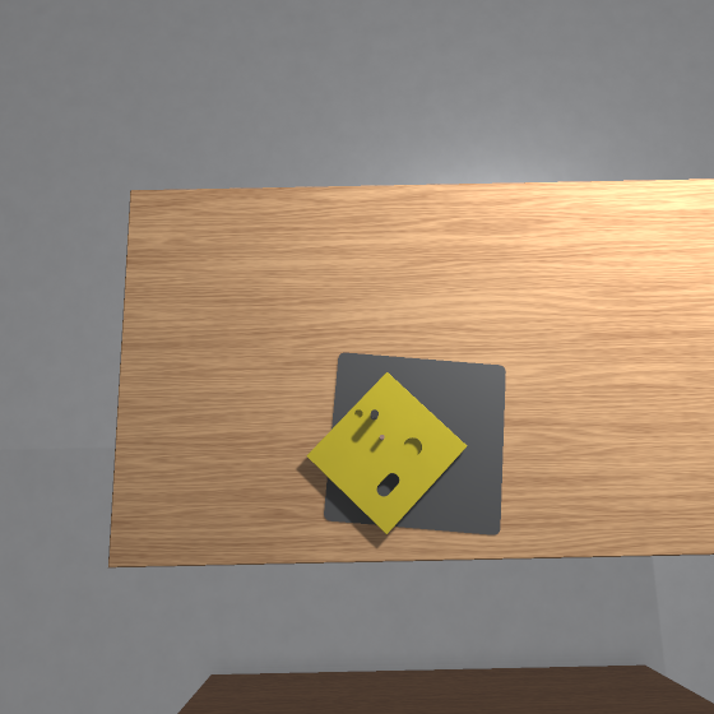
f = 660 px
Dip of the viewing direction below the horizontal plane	77°
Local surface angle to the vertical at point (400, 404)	90°
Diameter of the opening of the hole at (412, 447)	29 mm
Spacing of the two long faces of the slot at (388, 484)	22 mm
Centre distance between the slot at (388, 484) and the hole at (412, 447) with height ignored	70 mm
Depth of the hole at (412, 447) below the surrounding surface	8 mm
